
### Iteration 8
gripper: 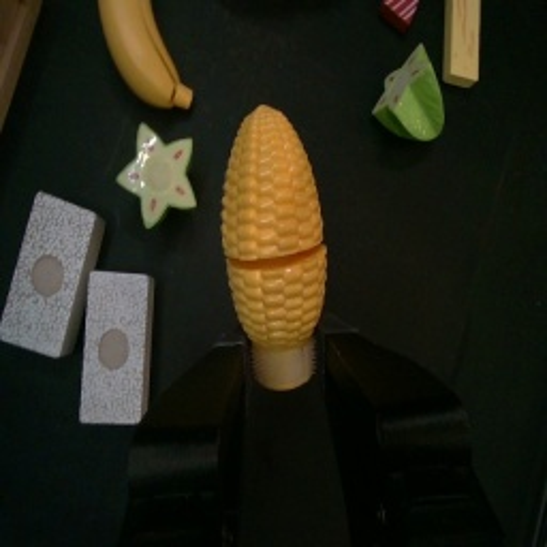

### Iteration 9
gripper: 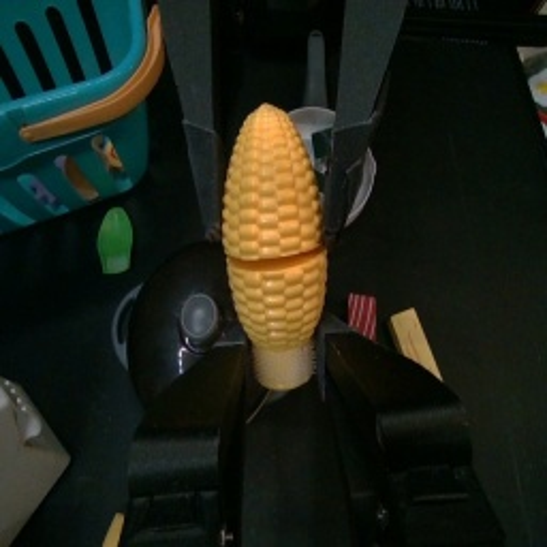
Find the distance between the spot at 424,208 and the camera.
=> Approx. 41.3 centimeters
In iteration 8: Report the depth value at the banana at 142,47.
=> Approx. 23.6 centimeters
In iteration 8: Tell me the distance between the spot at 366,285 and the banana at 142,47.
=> Approx. 22.1 centimeters
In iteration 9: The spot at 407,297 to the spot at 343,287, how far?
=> Approx. 7.2 centimeters
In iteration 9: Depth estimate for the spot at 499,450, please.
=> Approx. 32.2 centimeters
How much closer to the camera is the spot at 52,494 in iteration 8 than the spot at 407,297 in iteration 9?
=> 12.7 centimeters
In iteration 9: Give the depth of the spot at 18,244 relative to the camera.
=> Approx. 38.4 centimeters
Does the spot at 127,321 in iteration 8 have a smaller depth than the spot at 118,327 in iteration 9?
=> Yes
